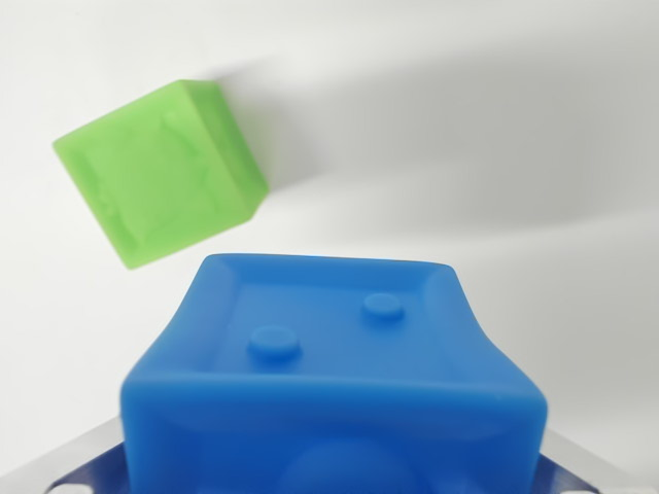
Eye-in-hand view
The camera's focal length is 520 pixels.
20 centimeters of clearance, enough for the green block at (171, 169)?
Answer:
yes
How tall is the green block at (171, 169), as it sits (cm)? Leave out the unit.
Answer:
5.2
